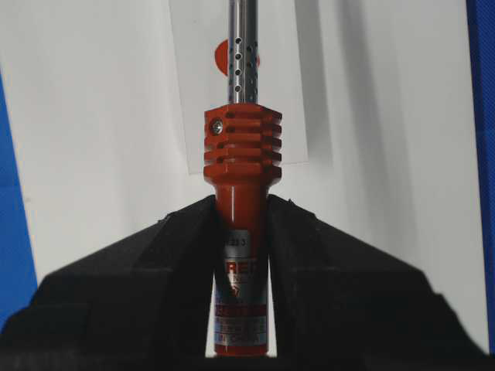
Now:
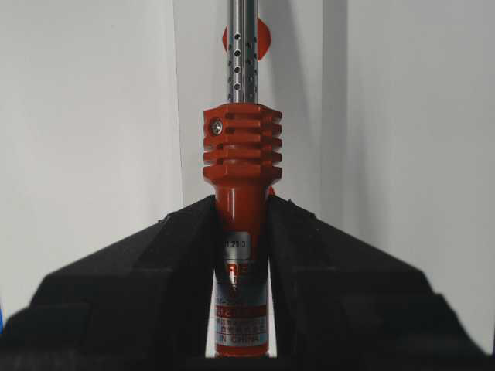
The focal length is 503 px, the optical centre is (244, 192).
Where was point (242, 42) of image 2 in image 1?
moved
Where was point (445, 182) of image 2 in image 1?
[411, 54]
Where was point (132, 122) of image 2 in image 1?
[124, 18]
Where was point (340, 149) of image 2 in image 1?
[312, 30]
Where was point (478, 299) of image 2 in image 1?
[456, 166]
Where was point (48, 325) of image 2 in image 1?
on the gripper
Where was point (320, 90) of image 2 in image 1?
out of view
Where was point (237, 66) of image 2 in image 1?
moved
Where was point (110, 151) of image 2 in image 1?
[106, 46]
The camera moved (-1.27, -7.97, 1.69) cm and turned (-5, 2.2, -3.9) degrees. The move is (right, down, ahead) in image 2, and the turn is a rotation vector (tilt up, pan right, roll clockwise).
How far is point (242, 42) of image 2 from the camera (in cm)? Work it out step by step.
In image 1: it moved, so can't triangulate
Depth by eye ≈ 15.4 cm
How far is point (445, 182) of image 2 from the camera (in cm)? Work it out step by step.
In image 1: (411, 54)
Lens distortion: small
With the camera's turn undone = (411, 54) rotated by (5, -2.2, 3.9) degrees = (405, 19)
Parallax in y = 19 - 182 = -163 px
Pixels from centre = 19 - 192 = -173 px
Depth = (focal length · move down - pixels from centre · move ahead) / parallax = (503 · (-7.97) - (-173) · 1.69) / (-163) = (-4008.91 - (-292.37)) / (-163) = -3716.54 / (-163) = 22.8 cm
